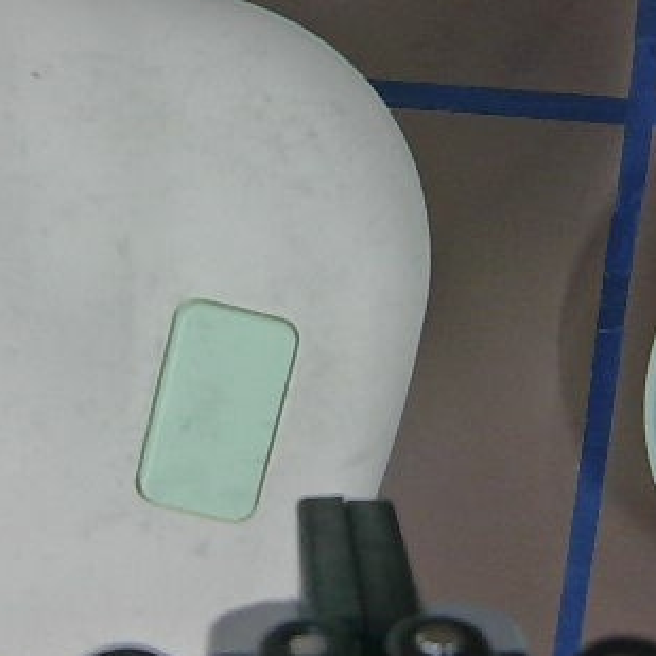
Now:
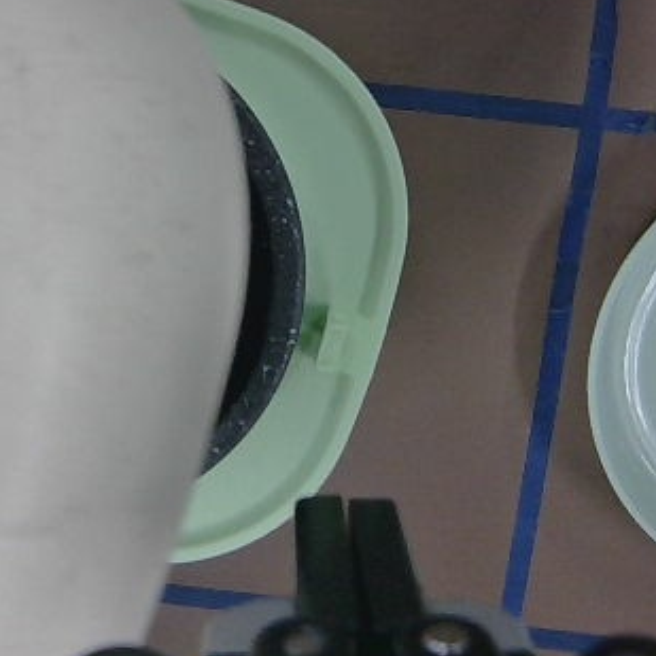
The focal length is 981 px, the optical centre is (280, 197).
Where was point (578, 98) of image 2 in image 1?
[623, 90]
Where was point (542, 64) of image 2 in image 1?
[580, 53]
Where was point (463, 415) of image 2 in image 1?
[503, 451]
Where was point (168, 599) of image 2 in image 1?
out of view
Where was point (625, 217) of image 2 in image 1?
out of view
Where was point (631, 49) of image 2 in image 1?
out of view
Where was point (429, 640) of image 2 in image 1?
on the gripper
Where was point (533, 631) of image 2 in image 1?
out of view
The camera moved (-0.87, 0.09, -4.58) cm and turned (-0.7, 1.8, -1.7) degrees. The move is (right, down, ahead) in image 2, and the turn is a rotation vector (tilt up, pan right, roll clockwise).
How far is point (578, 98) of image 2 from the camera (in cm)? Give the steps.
Same point in image 1: (623, 90)
Lens distortion: small
Corrected for the turn = (623, 90) rotated by (0.7, -1.8, 1.7) degrees = (592, 89)
Parallax in x = 592 - 578 = 14 px
Pixels from centre = 592 - 280 = 312 px
Depth = (focal length * move right - pixels from centre * move ahead) / parallax = (981 * (-0.87) - 312 * (-4.58)) / 14 = (-853.47 - (-1428.96)) / 14 = 575.49 / 14 = 41.1 cm
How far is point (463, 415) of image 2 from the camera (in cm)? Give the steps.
Same point in image 1: (503, 451)
Lens distortion: small
Corrected for the turn = (503, 451) rotated by (0.7, -1.8, 1.7) degrees = (463, 443)
Parallax in y = 443 - 415 = 28 px
Pixels from centre = 443 - 197 = 246 px
Depth = (focal length * move down - pixels from centre * move ahead) / parallax = (981 * 0.09 - 246 * (-4.58)) / 28 = (88.29 - (-1126.68)) / 28 = 1214.97 / 28 = 43.4 cm
